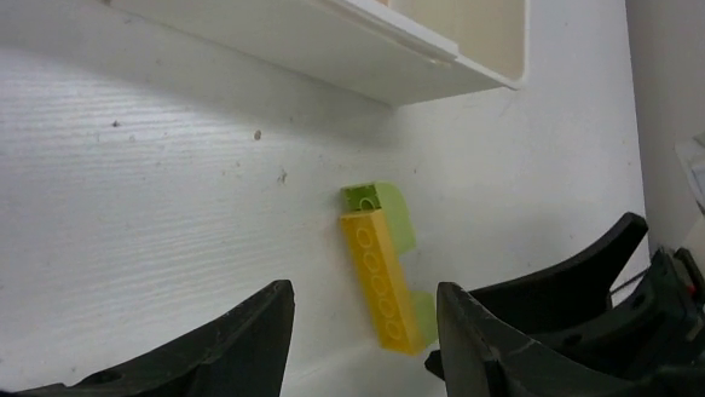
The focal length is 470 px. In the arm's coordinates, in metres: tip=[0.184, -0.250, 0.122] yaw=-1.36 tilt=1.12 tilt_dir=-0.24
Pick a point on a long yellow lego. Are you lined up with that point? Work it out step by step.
Long yellow lego: at (367, 231)
Spot straight below the gripper: (215, 282)
Offset right in the image ≈ 0.083 m
Offset up in the image ≈ 0.027 m
Image right, in the arm's axes = (cos(yaw), sin(yaw)) = (cos(-1.36), sin(-1.36)) = (0.209, -0.978)
Image up, in the arm's axes = (-sin(yaw), cos(yaw)) = (0.978, 0.209)
Move = offset right × image right + offset up × image up = 0.083 × (0.209, -0.978) + 0.027 × (0.978, 0.209) = (0.044, -0.076) m
New position = tip + move = (0.184, -0.250) + (0.044, -0.076) = (0.228, -0.326) m
Length of the move = √(0.044² + (-0.076)²) = 0.088 m
Lined up (within 0.02 m)? 0.088 ≥ 0.02, so no
